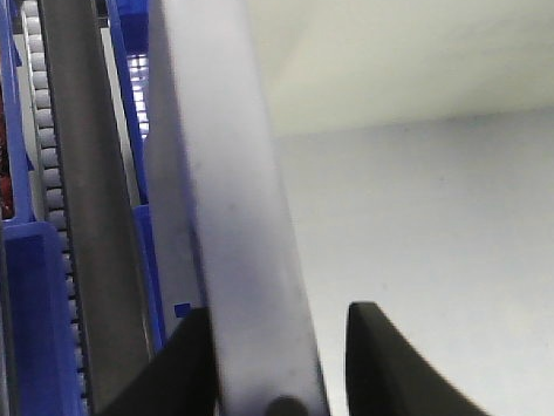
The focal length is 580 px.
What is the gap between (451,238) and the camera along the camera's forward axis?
336mm

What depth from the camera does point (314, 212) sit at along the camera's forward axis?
1.077 ft

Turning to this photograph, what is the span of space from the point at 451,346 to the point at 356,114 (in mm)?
136

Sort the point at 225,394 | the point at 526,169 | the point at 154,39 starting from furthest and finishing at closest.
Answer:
the point at 526,169, the point at 154,39, the point at 225,394

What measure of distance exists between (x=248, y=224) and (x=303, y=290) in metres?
0.015

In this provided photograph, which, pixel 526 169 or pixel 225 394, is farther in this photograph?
pixel 526 169

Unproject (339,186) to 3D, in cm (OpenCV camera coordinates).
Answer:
(3.6, -1.2, 33.3)

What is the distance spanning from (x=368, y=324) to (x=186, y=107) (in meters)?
0.051

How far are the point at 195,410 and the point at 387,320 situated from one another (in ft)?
0.130

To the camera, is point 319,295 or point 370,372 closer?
point 370,372

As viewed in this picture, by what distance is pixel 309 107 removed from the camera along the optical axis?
29.8 centimetres

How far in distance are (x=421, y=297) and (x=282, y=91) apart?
0.136m

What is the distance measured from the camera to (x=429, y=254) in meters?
0.330

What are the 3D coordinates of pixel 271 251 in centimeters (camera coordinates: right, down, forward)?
(-0.1, 0.7, 9.8)

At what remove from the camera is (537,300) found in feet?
1.090

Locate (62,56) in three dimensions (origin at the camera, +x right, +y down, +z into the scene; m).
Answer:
(-0.135, -0.095, 0.366)

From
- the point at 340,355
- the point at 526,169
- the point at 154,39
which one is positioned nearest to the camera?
the point at 154,39

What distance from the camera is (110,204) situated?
341 mm

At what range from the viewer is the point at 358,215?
331 millimetres

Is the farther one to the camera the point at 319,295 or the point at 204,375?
the point at 319,295

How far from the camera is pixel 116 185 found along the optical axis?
1.136ft

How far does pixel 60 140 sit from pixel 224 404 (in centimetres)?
29.4

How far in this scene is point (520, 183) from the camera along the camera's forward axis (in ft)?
1.170
